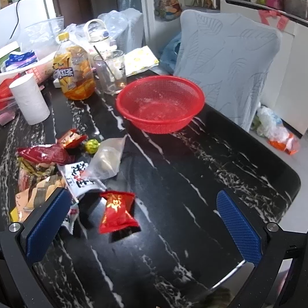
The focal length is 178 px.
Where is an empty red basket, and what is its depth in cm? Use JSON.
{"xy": [160, 104], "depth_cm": 42.4}
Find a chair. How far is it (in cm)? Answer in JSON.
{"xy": [228, 61], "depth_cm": 54.8}
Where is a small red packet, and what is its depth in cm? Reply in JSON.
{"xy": [118, 207], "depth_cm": 22.0}
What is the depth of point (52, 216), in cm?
8.3
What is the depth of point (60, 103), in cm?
49.2
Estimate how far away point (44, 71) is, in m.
0.582
